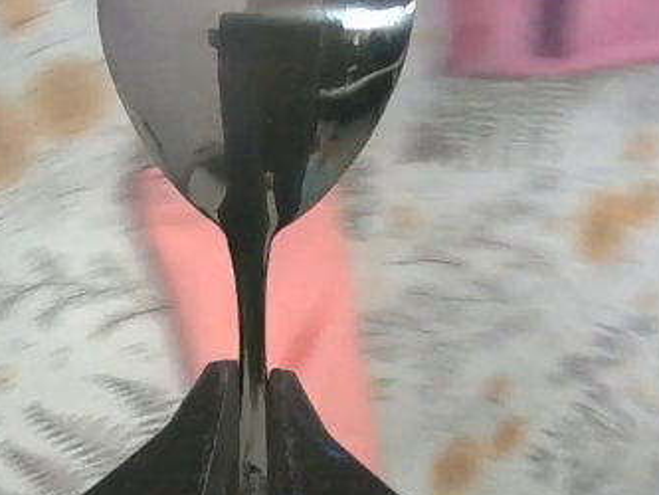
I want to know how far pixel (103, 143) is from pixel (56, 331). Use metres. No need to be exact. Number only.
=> 0.08
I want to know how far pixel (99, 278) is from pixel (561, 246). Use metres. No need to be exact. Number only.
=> 0.28
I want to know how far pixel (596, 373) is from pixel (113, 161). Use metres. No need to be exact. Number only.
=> 0.36
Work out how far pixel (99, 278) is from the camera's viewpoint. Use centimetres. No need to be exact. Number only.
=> 32
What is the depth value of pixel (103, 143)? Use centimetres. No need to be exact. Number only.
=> 31
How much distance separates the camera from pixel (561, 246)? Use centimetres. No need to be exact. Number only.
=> 48
